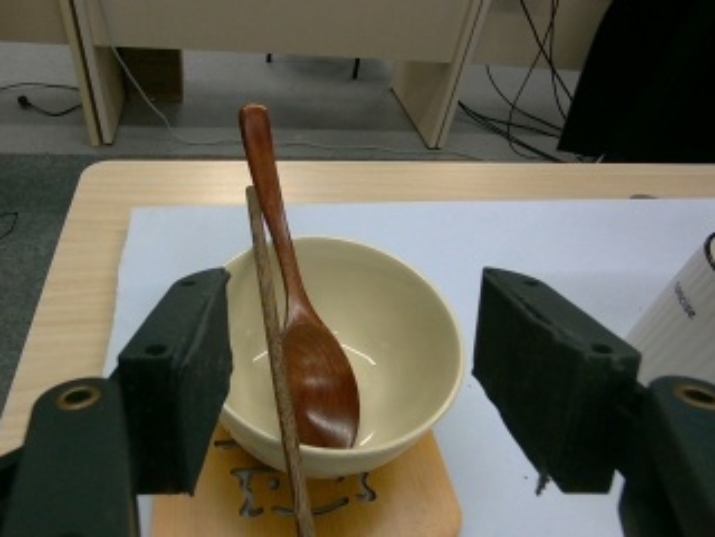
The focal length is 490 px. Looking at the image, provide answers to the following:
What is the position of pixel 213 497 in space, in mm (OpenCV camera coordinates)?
(-66, 105, 215)

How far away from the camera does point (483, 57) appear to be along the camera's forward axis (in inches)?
65.96

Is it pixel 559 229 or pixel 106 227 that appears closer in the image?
pixel 106 227

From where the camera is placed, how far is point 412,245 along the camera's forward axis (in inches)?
14.78

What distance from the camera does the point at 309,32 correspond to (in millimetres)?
1483

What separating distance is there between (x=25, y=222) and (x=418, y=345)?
4.486 ft

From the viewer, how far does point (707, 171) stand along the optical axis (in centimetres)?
59.3

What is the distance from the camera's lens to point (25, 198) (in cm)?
130.0

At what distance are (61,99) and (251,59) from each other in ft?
2.953

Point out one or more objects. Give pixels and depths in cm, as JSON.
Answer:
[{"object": "bowl", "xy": [401, 336], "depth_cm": 25.7}, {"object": "spoon", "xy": [311, 359], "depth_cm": 23.4}]

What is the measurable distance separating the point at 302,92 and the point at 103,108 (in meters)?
0.872

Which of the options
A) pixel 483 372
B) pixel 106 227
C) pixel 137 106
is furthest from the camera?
pixel 137 106

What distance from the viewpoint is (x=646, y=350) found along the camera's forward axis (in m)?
0.283

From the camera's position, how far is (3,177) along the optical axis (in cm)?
134.7

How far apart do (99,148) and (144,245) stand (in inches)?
57.44

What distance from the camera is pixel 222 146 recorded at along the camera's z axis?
5.485 feet

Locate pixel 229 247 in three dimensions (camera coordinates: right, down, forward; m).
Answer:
(-0.093, -0.015, 0.341)

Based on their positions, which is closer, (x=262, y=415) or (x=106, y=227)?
(x=262, y=415)
